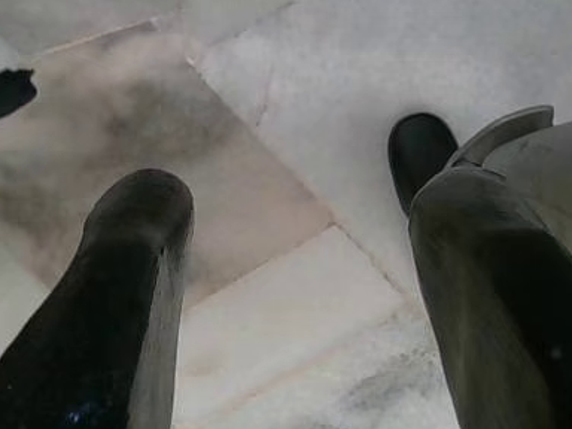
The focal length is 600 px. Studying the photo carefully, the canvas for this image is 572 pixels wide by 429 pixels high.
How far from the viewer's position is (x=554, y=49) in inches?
21.64

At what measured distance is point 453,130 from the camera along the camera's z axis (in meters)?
0.57

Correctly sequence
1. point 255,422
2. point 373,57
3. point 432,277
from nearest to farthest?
point 432,277 < point 373,57 < point 255,422

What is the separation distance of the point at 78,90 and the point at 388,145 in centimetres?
31.6

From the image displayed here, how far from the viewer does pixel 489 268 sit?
0.235ft

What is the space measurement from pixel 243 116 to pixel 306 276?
17.2 cm

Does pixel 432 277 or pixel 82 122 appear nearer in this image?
pixel 432 277

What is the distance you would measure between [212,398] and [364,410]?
0.16 metres

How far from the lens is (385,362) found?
2.043 ft

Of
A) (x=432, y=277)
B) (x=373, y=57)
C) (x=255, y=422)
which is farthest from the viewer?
(x=255, y=422)

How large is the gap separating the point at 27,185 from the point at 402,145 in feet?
1.28

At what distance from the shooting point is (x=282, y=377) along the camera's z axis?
0.64 metres

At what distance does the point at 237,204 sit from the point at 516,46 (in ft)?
0.99

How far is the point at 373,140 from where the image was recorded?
0.58 meters

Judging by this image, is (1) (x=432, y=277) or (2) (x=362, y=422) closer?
(1) (x=432, y=277)

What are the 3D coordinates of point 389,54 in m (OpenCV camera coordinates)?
(0.098, -0.151, 0.561)

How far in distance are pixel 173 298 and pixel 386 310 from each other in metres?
0.55

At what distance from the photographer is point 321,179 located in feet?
1.93

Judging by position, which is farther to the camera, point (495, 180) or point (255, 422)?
point (255, 422)

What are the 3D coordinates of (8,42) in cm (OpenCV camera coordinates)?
(-28.7, -17.7, 59.4)

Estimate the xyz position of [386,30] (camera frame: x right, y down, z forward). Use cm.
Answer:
(9.4, -17.2, 55.7)

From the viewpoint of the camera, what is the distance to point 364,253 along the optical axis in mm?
600

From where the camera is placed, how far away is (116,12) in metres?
0.57
